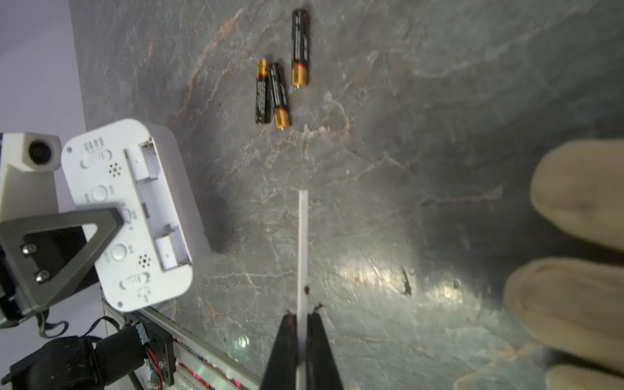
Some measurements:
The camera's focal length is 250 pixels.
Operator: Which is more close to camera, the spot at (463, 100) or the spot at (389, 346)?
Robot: the spot at (463, 100)
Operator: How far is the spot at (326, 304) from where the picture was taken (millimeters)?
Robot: approx. 181 mm
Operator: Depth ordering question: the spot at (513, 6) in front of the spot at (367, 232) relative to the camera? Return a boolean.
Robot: true
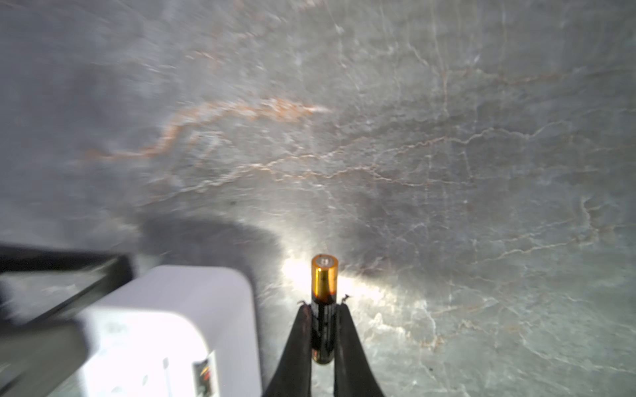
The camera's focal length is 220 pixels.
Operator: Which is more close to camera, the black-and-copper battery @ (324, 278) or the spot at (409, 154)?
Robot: the black-and-copper battery @ (324, 278)
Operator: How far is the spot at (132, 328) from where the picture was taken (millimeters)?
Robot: approx. 99 mm
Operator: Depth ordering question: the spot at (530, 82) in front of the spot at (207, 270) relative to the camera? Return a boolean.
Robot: true
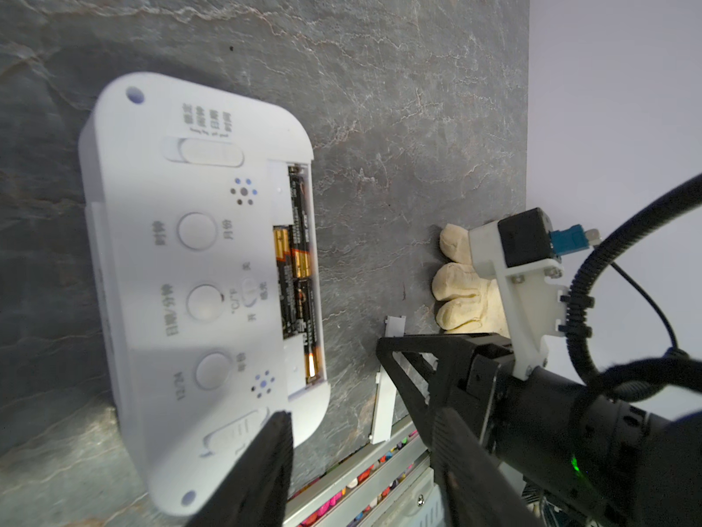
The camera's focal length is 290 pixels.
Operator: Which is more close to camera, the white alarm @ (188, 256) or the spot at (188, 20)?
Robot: the white alarm @ (188, 256)
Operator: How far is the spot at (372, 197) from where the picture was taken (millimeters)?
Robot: approx. 230 mm
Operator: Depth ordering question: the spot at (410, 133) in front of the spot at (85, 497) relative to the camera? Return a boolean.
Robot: false
